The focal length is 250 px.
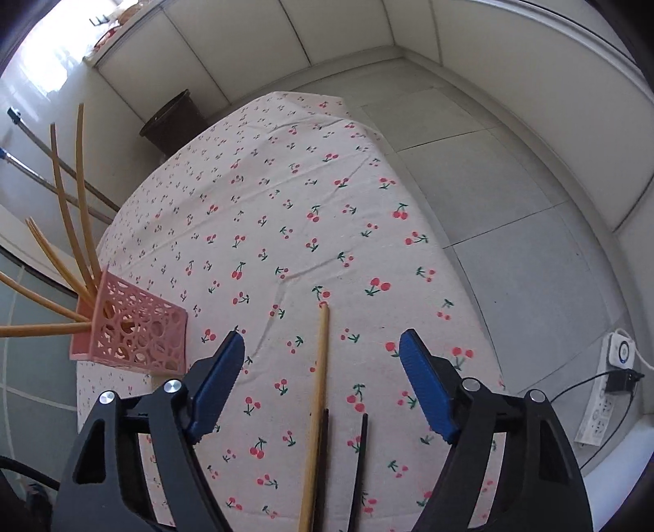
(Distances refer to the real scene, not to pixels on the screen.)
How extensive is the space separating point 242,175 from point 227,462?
0.985 feet

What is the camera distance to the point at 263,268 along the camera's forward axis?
8.43 inches

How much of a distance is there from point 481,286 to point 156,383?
0.498 metres

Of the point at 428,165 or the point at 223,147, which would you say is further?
the point at 428,165

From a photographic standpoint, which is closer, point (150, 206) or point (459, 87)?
point (150, 206)

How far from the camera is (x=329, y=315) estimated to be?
177 mm

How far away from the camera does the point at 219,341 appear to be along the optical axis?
19.8 centimetres

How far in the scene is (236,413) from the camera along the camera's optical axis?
0.166m

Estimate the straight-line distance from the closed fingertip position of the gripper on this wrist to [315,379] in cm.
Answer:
4.8

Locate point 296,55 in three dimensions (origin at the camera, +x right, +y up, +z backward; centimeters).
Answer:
(-11.2, 91.5, -77.8)

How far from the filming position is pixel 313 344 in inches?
6.75

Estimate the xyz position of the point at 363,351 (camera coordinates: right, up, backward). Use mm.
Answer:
(27, -53, -158)

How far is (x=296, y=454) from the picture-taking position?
140 mm

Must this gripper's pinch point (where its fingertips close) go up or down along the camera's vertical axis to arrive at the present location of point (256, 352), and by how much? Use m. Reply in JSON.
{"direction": "down", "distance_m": 0.027}

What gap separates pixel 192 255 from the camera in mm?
259

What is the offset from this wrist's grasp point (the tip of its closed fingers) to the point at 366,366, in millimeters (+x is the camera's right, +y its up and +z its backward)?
(27, -25, -24)

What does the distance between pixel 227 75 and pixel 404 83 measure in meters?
0.732

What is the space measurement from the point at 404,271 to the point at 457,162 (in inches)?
19.46

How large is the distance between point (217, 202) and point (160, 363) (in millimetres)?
194

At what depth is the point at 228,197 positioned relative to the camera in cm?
27.6

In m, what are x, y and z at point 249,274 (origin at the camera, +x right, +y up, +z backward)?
(-0.065, -0.004, -0.217)

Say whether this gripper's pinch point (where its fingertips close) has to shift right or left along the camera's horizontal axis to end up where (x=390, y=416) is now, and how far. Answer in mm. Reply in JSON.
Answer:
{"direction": "right", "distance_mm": 41}

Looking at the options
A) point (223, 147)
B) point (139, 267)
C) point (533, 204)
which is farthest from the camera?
point (533, 204)

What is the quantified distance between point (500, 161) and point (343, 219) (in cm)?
53.8

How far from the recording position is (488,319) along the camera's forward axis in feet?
1.163

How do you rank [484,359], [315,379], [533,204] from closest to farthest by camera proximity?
[484,359], [315,379], [533,204]
